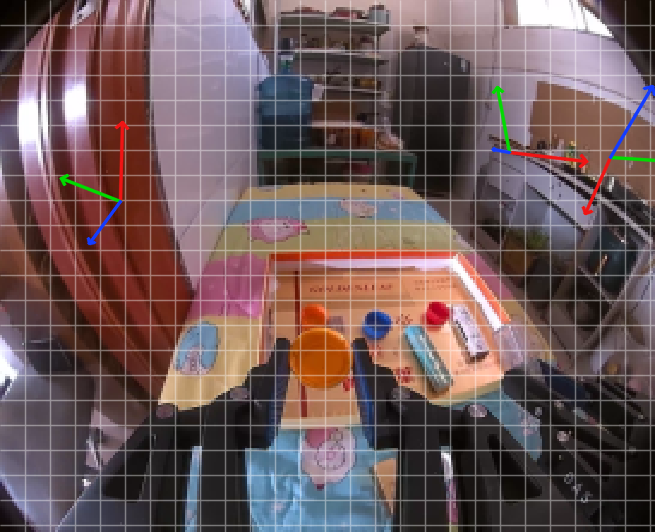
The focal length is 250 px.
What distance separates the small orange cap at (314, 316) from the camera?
27.9 cm.

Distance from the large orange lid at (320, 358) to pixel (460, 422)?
7.1 cm.

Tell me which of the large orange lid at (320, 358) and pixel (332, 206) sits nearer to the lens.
The large orange lid at (320, 358).

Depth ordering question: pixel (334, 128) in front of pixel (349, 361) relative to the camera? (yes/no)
No.

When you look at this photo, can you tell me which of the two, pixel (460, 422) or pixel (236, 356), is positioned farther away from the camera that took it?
Pixel (236, 356).

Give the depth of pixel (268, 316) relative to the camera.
28.5 cm.

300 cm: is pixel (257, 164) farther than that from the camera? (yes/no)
No.

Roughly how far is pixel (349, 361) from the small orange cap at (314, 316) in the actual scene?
16.4 cm.

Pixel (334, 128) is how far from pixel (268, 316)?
114.2 cm.

